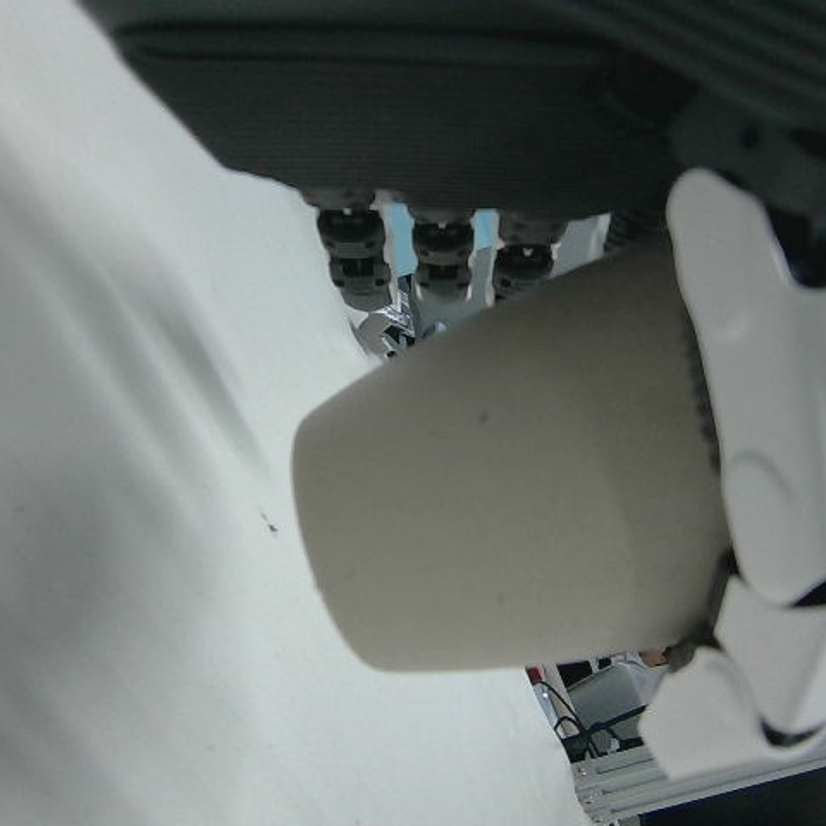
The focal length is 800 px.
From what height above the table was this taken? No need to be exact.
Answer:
12 centimetres
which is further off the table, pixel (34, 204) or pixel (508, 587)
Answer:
pixel (508, 587)
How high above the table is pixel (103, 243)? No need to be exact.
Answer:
0 centimetres
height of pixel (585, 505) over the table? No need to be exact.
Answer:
11 centimetres
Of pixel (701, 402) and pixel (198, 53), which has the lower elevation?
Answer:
pixel (198, 53)
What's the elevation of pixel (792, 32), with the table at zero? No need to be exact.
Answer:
14 centimetres
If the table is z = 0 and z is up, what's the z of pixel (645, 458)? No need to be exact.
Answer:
12 centimetres
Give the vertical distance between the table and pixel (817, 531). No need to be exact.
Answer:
14 centimetres
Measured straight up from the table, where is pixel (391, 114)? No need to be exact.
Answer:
11 centimetres
